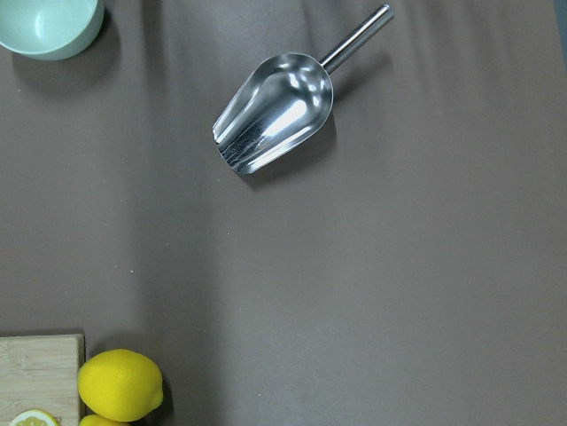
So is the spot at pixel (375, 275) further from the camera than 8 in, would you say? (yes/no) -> yes
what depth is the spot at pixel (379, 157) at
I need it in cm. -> The depth is 46.8 cm.
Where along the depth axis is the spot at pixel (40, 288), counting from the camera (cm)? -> That's 46.9 cm.
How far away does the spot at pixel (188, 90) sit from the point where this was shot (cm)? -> It's roughly 48.5 cm from the lens.
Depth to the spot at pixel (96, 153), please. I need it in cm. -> Roughly 48.1 cm from the viewpoint.
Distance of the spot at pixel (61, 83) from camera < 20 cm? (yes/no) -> no
